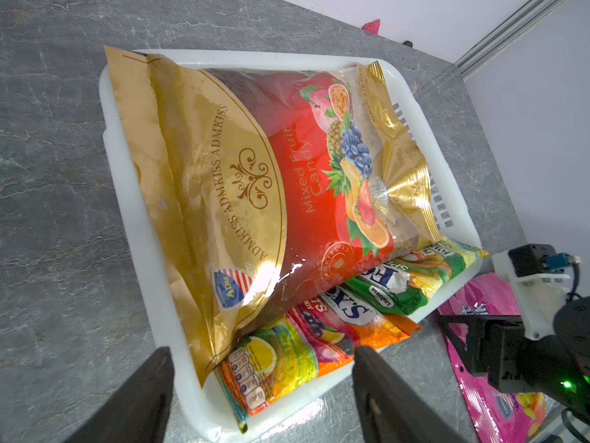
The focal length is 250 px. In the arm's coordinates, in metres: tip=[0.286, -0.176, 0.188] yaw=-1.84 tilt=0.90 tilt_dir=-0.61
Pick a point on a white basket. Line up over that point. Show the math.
White basket: pixel (204, 403)
Where the gripper would land: (212, 341)
Offset right in the image ~ -0.005 m
Offset up in the image ~ -0.029 m
Image right, in the arm's axes = (cos(yaw), sin(yaw)) = (cos(-1.84), sin(-1.84)) = (-0.266, -0.964)
Image up, in the arm's axes = (-sin(yaw), cos(yaw)) = (0.964, -0.266)
Move = offset right * image right + offset up * image up = -0.005 * (-0.266, -0.964) + (-0.029) * (0.964, -0.266) = (-0.027, 0.013) m
Target = tip + move = (0.286, -0.176) + (-0.027, 0.013) = (0.259, -0.163) m
Length of the move = sqrt((-0.027)**2 + 0.013**2) = 0.030 m
Lined up already (within 0.02 m)? 0.030 >= 0.02, so no
